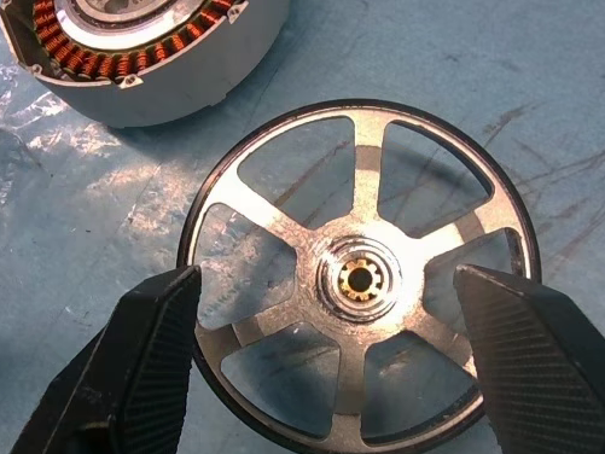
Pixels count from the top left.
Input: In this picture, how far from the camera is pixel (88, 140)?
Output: 6.8 inches
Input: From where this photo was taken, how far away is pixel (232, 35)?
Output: 5.2 inches
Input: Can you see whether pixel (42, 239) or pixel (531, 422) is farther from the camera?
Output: pixel (42, 239)
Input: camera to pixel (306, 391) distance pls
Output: 5.3 inches
